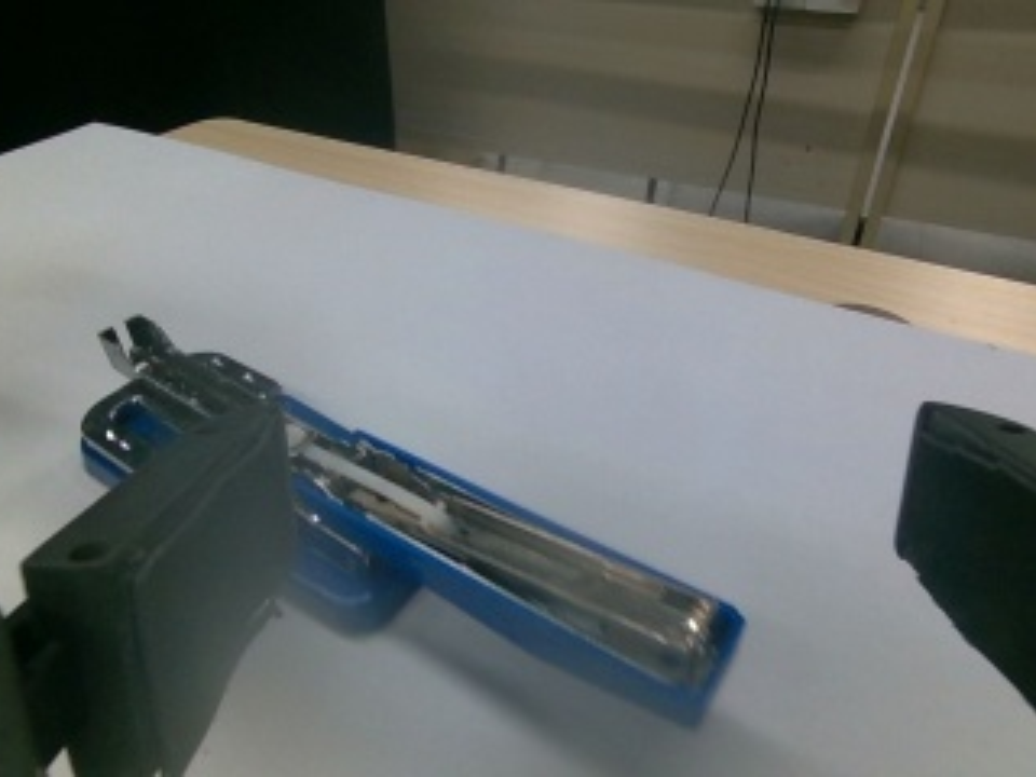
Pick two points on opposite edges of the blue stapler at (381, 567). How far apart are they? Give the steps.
True size: about 4.7 cm
Endpoints: (350, 630), (431, 468)
Apparent size = sqrt((431 - 350)^2 + (630 - 468)^2) = 181 px
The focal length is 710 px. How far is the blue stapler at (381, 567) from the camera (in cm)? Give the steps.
Distance from the camera = focal length * true size / apparent size = 710 * 4.7 / 181 = 18.4 cm
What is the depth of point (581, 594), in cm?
14.6
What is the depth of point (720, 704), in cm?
16.4
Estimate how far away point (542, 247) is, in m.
0.345
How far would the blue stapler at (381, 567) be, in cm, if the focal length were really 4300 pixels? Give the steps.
Distance from the camera = focal length * true size / apparent size = 4300 * 4.7 / 181 = 111.7 cm
